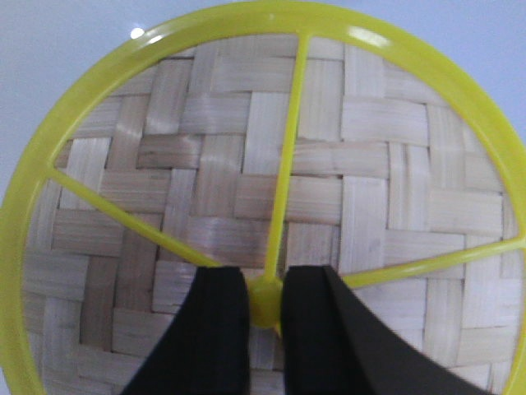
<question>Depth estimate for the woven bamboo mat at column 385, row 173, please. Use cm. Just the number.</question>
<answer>14.8</answer>
